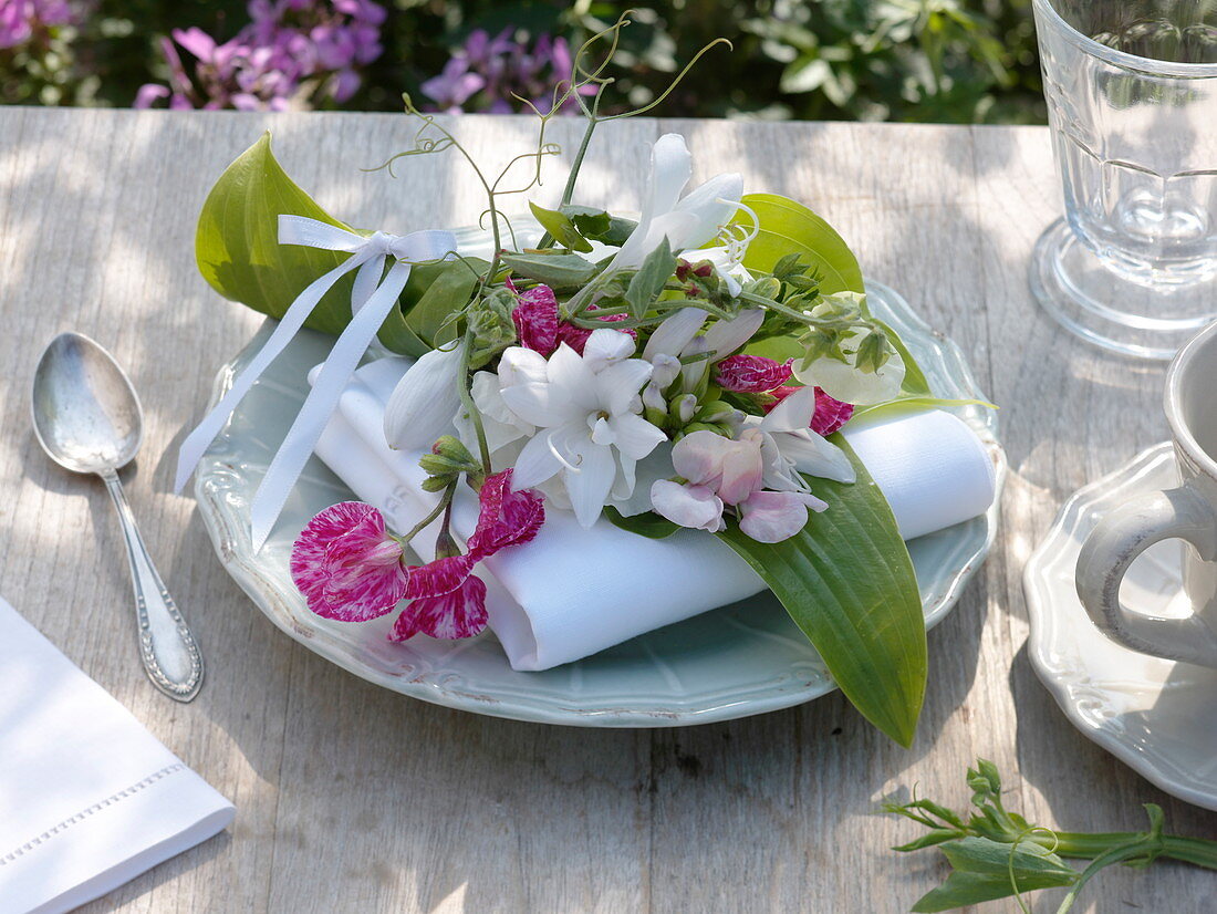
distance from camera to the flower bouquet ... 0.509 meters
depth at the pale green ceramic plate ... 0.520 meters
closer to viewer pixel (1167, 236) vs the white ribbon ... The white ribbon
the green hosta leaf at (852, 598) depth ... 0.520 meters
Euclidean the pale green ceramic plate at (603, 681)–the green hosta leaf at (852, 598) ... 0.069 meters
the white linen napkin at (616, 562) depth estimate ... 0.522 meters
distance camera to pixel (143, 639) ... 0.564 meters
sensor-to-pixel (235, 517) distance ... 0.559 meters
